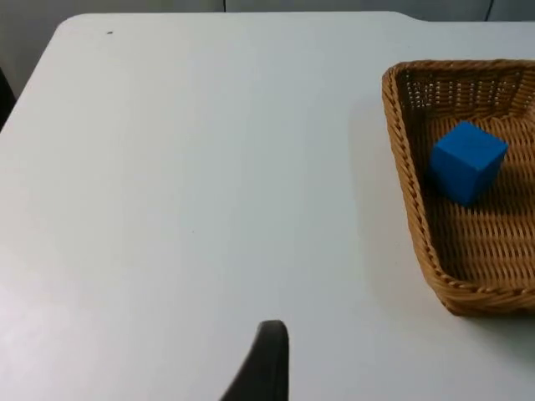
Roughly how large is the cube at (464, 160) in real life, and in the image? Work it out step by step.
True size ≈ 7.0 cm
Endpoints: (446, 195), (481, 130)
Size in pixels = √((481 - 446)² + (195 - 130)²) = 74 px
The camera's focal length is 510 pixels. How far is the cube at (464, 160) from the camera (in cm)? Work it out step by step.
Depth = focal length · true size / size in pixels = 510 · 7.0 / 74 = 48.2 cm
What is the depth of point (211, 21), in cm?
76.4
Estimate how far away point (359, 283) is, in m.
0.46
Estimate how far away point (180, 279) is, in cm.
46.9
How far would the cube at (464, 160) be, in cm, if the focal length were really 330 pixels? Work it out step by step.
Depth = focal length · true size / size in pixels = 330 · 7.0 / 74 = 31.2 cm
